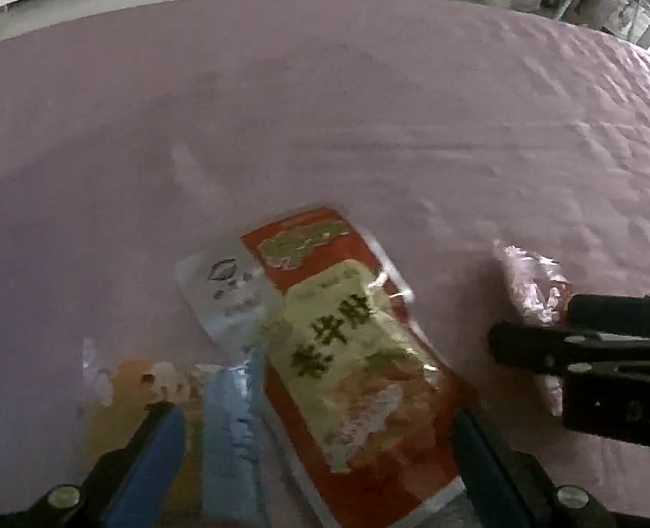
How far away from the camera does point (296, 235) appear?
18.6 cm

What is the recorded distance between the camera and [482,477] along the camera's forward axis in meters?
0.09

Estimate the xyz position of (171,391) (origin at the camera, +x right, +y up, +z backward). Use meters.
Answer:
(-0.049, -0.040, -0.129)

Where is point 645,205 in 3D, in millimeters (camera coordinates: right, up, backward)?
(230, 46, -254)

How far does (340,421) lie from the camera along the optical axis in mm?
139

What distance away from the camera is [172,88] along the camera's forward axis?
9.05 inches

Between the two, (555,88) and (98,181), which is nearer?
(98,181)

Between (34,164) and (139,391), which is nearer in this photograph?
(139,391)

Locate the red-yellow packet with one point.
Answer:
(353, 383)

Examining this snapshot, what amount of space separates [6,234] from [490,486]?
216 millimetres

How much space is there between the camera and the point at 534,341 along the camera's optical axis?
140 millimetres

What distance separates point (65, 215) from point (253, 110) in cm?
11.2

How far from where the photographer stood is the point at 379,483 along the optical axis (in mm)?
129

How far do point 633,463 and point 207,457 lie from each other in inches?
7.67

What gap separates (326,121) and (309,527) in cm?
19.6

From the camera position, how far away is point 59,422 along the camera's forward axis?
0.446ft

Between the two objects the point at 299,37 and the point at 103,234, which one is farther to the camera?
the point at 299,37

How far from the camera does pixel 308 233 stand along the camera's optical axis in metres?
0.19
